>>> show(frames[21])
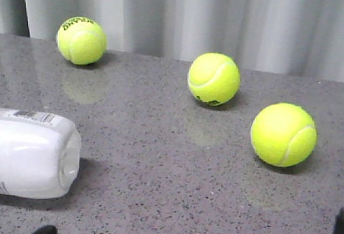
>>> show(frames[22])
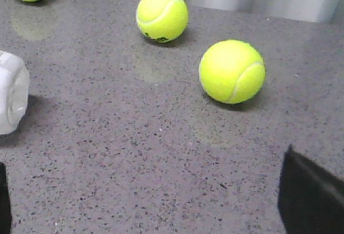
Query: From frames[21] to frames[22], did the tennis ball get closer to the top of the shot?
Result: Yes
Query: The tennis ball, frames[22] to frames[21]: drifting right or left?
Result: Right
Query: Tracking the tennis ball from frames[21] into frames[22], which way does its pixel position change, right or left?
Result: Left
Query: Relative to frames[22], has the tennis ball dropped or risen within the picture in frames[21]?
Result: Dropped
